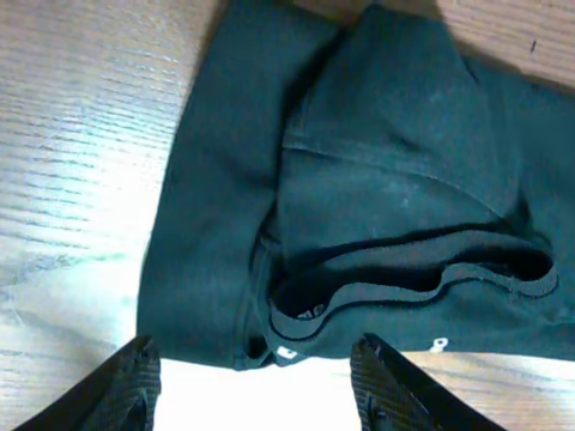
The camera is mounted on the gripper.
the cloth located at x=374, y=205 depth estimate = 19.6 cm
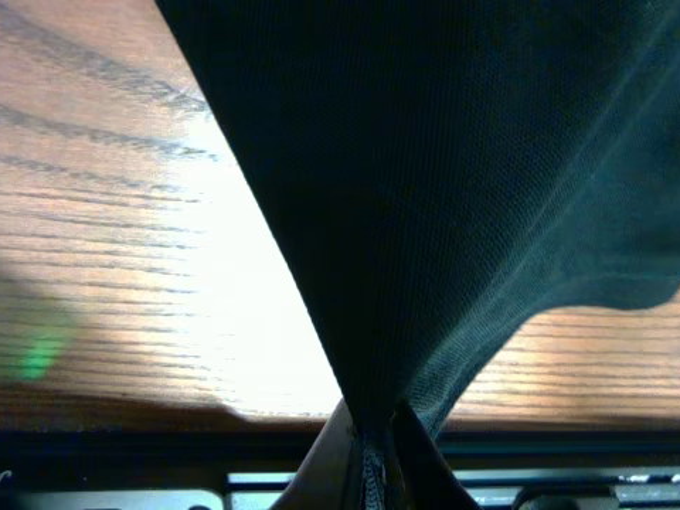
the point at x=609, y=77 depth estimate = 12.5 cm
